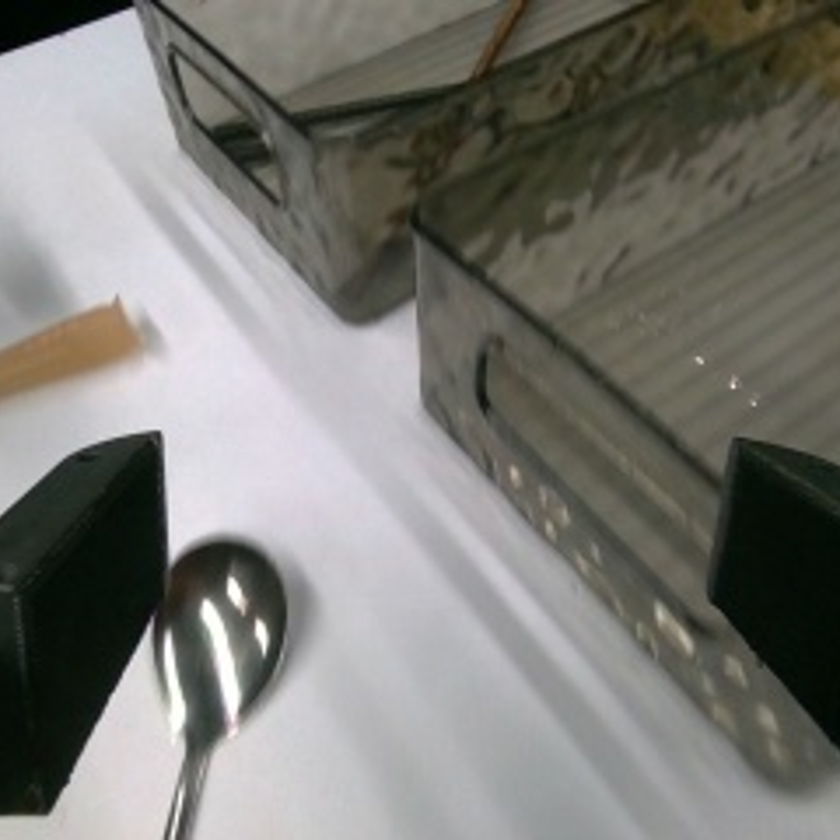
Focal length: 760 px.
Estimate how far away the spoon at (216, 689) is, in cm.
19.4
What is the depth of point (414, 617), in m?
0.207
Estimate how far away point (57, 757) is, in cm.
6.8
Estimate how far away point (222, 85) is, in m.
0.254
